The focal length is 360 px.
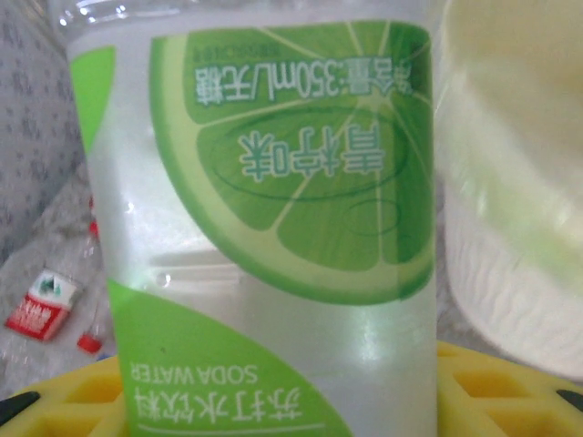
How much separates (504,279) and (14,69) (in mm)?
884

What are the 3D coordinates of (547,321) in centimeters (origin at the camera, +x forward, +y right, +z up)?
(24.3, 17.5, -7.1)

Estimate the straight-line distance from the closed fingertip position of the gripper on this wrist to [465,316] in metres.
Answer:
0.357

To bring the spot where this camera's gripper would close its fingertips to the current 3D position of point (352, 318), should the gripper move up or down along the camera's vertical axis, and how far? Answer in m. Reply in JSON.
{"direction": "up", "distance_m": 0.021}

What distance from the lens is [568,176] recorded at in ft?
0.429

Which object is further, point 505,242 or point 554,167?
point 505,242

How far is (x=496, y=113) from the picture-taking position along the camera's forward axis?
0.153m

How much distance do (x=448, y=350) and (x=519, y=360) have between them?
0.348 m

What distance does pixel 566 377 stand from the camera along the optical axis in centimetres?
33.3

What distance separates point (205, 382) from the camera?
0.161 feet

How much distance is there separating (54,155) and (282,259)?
35.75 inches

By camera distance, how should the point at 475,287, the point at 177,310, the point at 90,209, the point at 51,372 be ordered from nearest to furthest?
the point at 177,310 → the point at 475,287 → the point at 51,372 → the point at 90,209

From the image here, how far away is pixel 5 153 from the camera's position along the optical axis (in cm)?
69.1

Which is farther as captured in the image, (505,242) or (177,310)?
(505,242)

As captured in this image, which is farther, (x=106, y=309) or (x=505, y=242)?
(x=106, y=309)

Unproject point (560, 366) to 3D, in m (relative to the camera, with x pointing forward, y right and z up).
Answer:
(0.311, 0.236, -0.130)

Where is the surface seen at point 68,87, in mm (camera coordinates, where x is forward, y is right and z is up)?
(785, -500, 293)

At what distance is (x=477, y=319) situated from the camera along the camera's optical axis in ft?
1.159

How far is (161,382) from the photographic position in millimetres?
49

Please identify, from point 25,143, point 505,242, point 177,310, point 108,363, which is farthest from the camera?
point 25,143

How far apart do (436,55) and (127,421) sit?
8.03 inches

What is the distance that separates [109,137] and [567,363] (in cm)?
38.0

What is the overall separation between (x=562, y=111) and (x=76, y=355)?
603 millimetres

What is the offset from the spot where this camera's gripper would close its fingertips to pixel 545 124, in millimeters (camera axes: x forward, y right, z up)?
(48, 100, 73)

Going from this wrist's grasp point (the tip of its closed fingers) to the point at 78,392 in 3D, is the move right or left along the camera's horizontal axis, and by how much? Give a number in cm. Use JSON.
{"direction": "left", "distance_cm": 4.0}

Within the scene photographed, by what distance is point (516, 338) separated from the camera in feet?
1.010

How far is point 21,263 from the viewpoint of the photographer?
0.647m
